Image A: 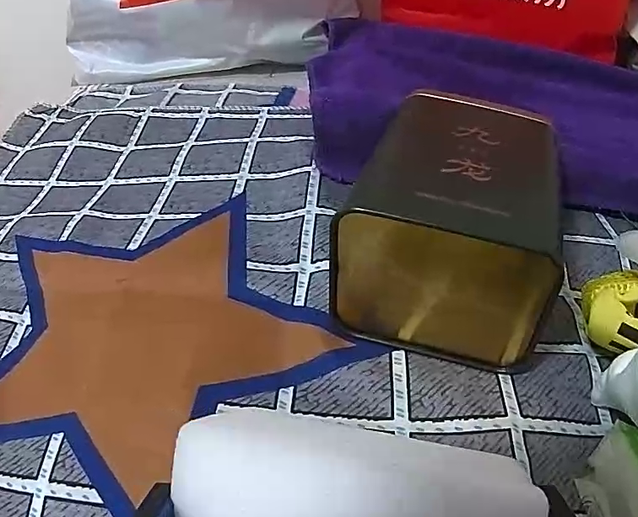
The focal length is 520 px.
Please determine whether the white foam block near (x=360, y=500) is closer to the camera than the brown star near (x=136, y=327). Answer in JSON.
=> {"value": true}
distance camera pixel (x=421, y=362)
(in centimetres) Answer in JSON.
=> {"value_cm": 20}
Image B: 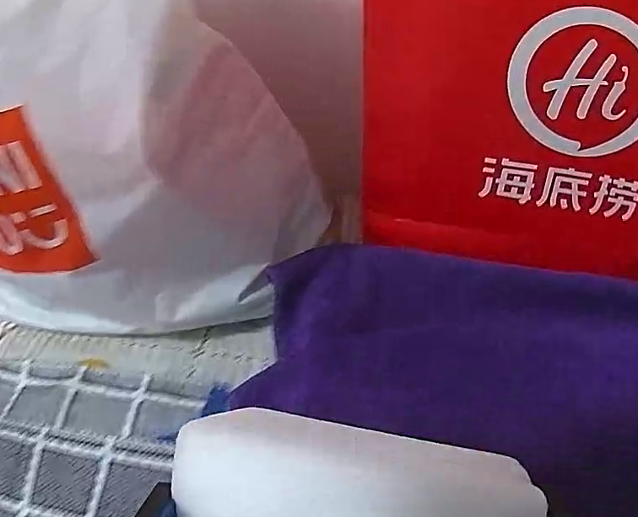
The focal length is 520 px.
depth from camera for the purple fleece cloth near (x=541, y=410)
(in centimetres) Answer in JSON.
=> {"value_cm": 25}
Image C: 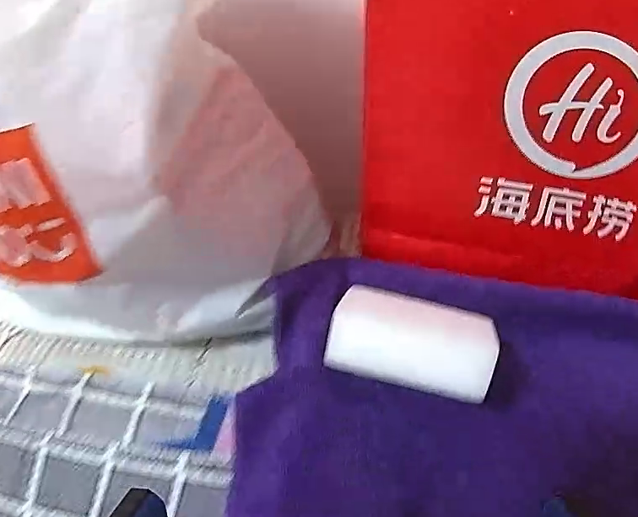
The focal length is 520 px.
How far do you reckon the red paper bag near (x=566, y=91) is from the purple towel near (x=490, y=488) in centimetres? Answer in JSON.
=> {"value_cm": 21}
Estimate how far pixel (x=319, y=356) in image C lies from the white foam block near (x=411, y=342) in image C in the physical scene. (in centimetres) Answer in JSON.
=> {"value_cm": 5}
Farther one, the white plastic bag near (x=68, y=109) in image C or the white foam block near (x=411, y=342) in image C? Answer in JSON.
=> {"value": "white foam block"}
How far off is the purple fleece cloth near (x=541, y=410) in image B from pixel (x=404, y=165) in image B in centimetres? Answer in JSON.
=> {"value_cm": 16}
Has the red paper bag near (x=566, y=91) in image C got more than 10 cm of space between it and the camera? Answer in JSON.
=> {"value": true}
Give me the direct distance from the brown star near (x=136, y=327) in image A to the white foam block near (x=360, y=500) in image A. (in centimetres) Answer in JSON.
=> {"value_cm": 15}
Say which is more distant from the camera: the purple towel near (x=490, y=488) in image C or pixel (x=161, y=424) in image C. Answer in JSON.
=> {"value": "pixel (x=161, y=424) in image C"}
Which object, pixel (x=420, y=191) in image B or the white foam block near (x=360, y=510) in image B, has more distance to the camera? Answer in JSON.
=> {"value": "pixel (x=420, y=191) in image B"}
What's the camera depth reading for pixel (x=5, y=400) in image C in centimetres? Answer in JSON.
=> {"value_cm": 27}
